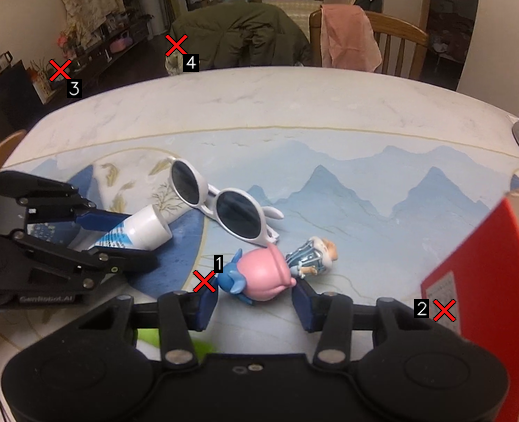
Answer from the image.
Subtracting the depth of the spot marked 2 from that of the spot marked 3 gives one hundred eighty centimetres.
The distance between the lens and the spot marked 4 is eighty-eight centimetres.
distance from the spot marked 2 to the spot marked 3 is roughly three hundred thirty-nine centimetres
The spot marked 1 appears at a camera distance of thirteen centimetres.
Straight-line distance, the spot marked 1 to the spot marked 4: one hundred ten centimetres.
